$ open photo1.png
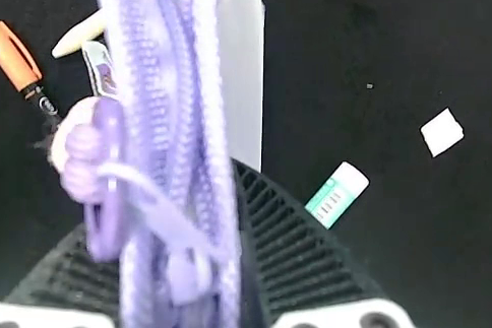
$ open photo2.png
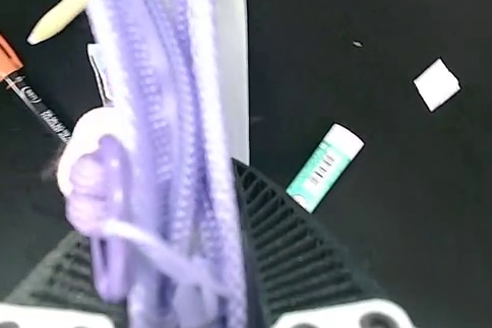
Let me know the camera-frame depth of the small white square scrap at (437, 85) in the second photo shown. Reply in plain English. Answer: Somewhere near 290 mm.
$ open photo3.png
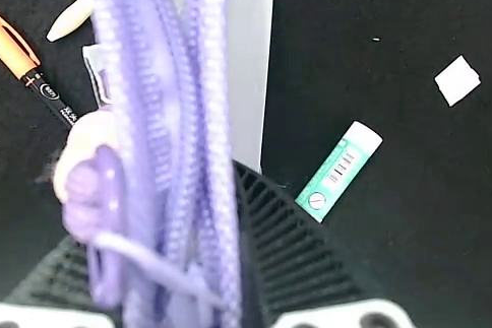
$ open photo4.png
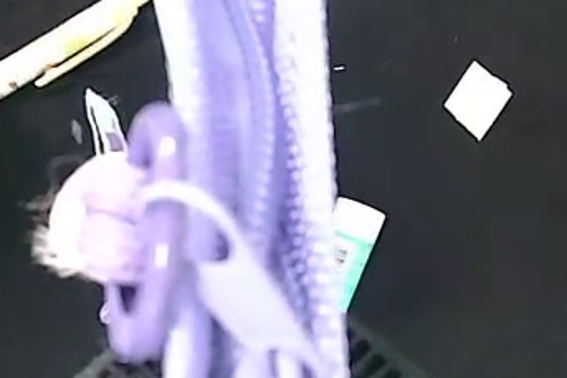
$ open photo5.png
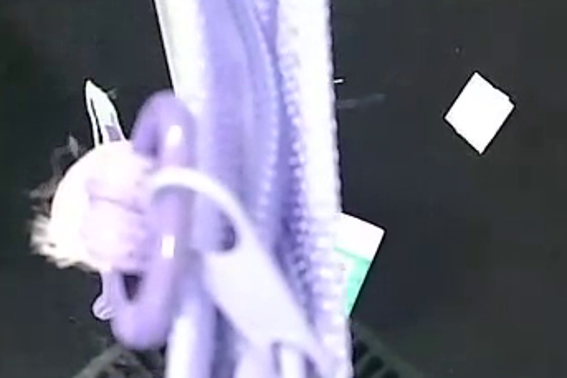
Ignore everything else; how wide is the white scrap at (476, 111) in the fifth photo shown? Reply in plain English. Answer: I'd estimate 22 mm.
